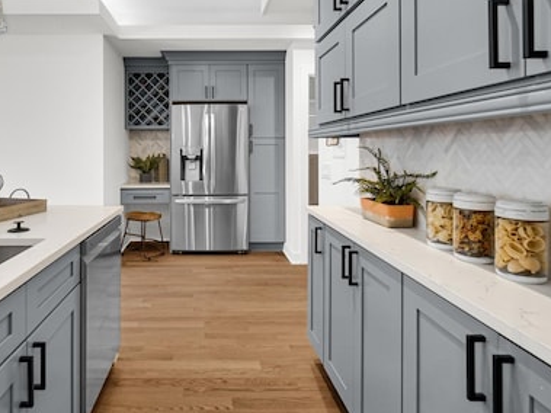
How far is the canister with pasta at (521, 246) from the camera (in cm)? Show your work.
Endpoints: (521, 200), (521, 281)
True span ~ 21.2 cm
Span in the image = 281 - 200 = 81 px
Focal length ~ 420 px
Depth = focal length * true span / span in the image = 420 * 21.2 / 81 = 109.9 cm
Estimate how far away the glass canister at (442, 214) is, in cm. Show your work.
Endpoints: (441, 187), (436, 246)
True span ~ 21.3 cm
Span in the image = sqrt((441 - 436)**2 + (246 - 187)**2) = 59 px
Depth = focal length * true span / span in the image = 420 * 21.3 / 59 = 151.6 cm
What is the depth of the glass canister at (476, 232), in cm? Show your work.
Endpoints: (473, 191), (471, 261)
True span ~ 21.7 cm
Span in the image = sqrt((473 - 471)**2 + (261 - 191)**2) = 70 px
Depth = focal length * true span / span in the image = 420 * 21.7 / 70 = 130.2 cm
